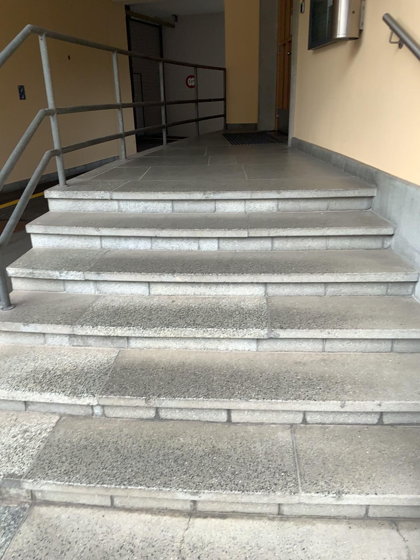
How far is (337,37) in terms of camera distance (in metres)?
3.41

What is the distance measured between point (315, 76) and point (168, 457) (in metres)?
3.51

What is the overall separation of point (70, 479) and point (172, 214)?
1646mm

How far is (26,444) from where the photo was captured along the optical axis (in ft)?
5.99

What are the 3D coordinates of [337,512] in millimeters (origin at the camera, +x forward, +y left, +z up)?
(1640, -451, -841)

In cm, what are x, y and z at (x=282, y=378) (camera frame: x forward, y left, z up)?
(196, -31, -44)

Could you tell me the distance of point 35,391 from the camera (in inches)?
76.4

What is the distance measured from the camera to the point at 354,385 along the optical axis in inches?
75.6

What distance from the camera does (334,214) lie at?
9.10 feet

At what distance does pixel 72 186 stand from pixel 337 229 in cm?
178

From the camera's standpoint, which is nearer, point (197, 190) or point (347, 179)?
point (197, 190)

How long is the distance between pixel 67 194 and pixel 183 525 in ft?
7.00

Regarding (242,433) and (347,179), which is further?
(347,179)

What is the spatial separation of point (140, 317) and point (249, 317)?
522 mm

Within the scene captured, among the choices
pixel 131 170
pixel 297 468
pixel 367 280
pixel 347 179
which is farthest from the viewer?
pixel 131 170

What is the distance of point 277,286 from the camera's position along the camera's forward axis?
2.38m

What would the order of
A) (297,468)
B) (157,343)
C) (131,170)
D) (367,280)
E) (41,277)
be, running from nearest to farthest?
(297,468), (157,343), (367,280), (41,277), (131,170)

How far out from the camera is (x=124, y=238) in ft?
8.87

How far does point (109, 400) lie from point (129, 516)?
434mm

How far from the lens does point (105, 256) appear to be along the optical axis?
8.46 feet

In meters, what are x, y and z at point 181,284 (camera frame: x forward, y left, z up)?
(2.42, 0.14, -0.05)

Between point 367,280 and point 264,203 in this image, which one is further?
point 264,203

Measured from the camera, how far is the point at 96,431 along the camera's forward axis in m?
1.88
